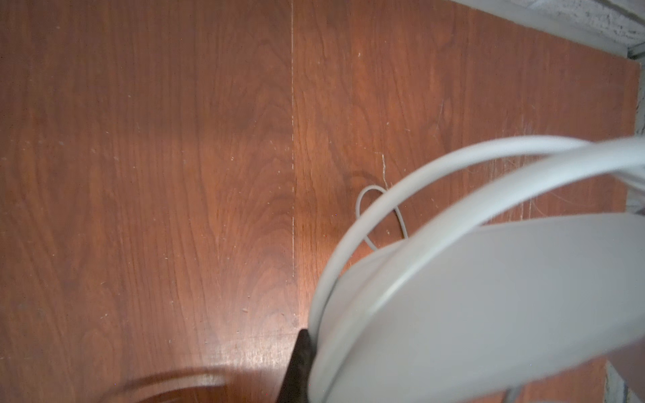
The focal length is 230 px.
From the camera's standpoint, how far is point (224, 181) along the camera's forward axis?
0.189m

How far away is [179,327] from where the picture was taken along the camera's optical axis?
18.6 cm

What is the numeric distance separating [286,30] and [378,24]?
0.094 meters

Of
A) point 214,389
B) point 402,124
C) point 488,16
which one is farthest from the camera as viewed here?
point 488,16

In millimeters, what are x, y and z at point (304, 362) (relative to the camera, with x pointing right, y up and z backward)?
(-4, -46, -72)

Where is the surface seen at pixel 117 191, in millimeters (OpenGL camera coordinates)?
(-147, 12, -166)

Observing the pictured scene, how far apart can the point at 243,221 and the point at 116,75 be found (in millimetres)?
132

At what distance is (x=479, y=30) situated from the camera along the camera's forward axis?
0.263 metres

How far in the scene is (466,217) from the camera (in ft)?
0.163

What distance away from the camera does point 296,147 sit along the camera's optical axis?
20.5 centimetres

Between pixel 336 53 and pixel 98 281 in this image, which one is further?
pixel 336 53

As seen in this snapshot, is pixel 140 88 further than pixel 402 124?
No

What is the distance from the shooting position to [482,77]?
270 millimetres

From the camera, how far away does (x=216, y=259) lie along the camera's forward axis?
191 mm

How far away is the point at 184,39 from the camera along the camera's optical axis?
17.2cm

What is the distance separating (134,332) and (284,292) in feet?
0.391

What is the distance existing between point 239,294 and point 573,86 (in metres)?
0.512

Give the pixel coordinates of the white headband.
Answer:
(488, 297)
